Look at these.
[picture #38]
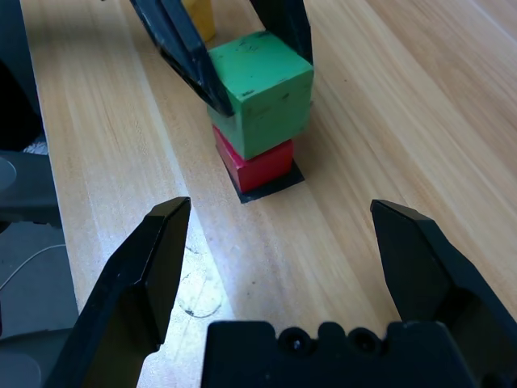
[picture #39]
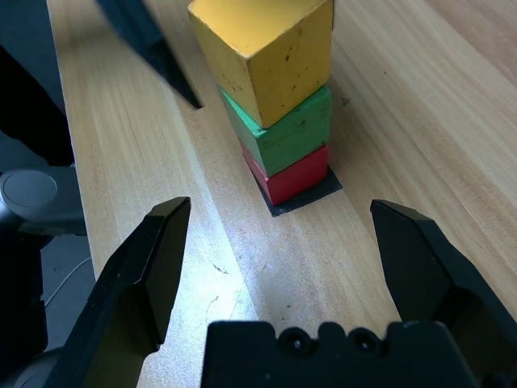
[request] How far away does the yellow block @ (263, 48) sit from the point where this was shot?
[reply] roughly 107 millimetres
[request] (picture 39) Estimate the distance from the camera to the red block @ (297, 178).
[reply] roughly 192 millimetres
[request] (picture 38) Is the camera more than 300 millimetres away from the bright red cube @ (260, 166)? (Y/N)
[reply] N
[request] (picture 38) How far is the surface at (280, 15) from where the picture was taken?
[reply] roughly 157 millimetres
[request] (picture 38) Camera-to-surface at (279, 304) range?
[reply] roughly 192 millimetres
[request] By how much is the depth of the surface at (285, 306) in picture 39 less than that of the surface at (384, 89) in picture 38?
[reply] 77 millimetres
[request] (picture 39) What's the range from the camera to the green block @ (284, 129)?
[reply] roughly 149 millimetres
